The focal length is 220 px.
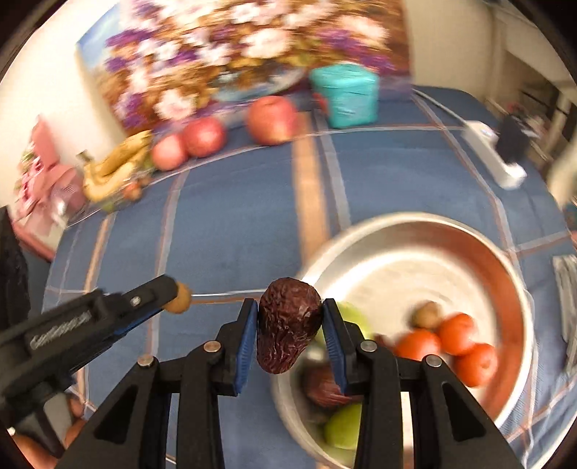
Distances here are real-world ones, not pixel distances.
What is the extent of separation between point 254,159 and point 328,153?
10.5 cm

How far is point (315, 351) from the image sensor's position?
0.17m

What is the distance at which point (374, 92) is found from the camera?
25.4 centimetres

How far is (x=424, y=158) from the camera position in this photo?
23.8 cm

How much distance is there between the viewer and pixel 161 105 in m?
0.32

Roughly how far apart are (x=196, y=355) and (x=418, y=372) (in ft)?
0.27

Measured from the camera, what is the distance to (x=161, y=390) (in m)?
0.05

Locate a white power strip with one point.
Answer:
[494, 158]

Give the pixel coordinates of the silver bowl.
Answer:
(506, 267)

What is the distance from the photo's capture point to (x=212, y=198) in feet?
0.95

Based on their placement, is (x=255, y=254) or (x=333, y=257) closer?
(x=333, y=257)

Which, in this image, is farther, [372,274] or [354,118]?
[354,118]

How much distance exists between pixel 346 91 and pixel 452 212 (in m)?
0.20

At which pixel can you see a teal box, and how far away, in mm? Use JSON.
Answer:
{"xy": [344, 94], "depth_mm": 253}

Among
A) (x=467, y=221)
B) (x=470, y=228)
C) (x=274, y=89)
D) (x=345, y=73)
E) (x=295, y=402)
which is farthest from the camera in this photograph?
(x=274, y=89)

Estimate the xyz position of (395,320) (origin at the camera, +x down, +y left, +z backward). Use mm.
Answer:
(74, -94, -169)

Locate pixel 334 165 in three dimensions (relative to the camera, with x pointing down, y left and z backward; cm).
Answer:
(-8.5, -5.6, -26.0)

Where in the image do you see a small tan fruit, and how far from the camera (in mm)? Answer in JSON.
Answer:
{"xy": [426, 314], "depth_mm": 144}

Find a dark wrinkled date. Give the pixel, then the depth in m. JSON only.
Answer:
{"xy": [288, 323], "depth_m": 0.105}

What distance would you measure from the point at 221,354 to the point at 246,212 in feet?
0.67

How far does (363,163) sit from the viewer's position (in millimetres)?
252

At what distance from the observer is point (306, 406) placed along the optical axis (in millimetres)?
134
